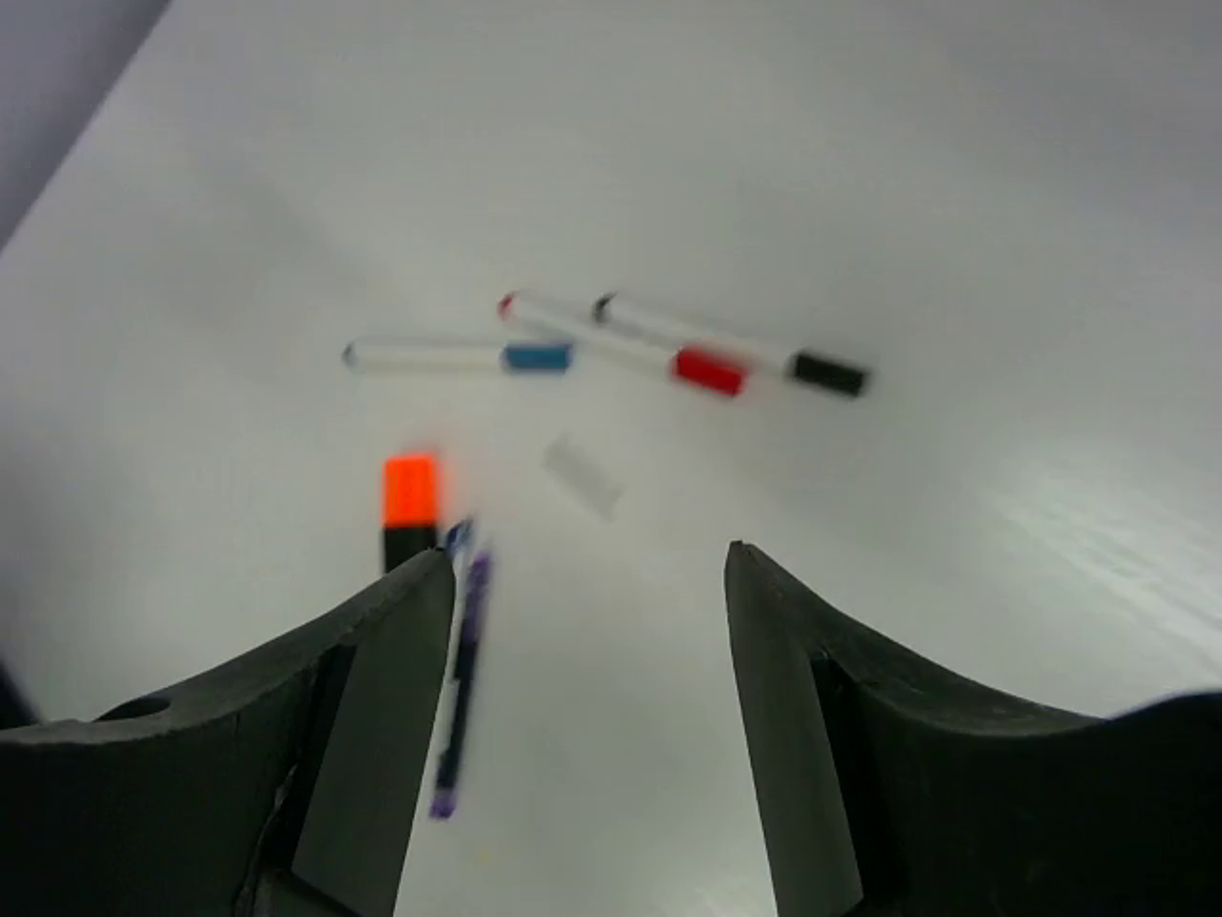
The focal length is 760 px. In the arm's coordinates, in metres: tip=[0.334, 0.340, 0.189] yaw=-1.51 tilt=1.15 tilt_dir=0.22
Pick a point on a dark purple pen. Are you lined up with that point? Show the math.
Dark purple pen: pixel (443, 807)
Going straight down, the gripper lands at: (740, 608)
Error right in the image: about -0.132 m
Error up in the image: about -0.080 m
Image right, in the arm's axes = (cos(yaw), sin(yaw)) = (cos(-1.51), sin(-1.51)) = (0.061, -0.998)
Image up, in the arm's axes = (-sin(yaw), cos(yaw)) = (0.998, 0.061)
Move = error right * image right + error up * image up = -0.132 * (0.061, -0.998) + (-0.080) * (0.998, 0.061) = (-0.088, 0.127) m
Goal = tip + move = (0.334, 0.340) + (-0.088, 0.127) = (0.246, 0.467) m
Distance to move = sqrt((-0.088)^2 + 0.127^2) = 0.155 m
Lined up (within 0.02 m)? 0.155 >= 0.02, so no
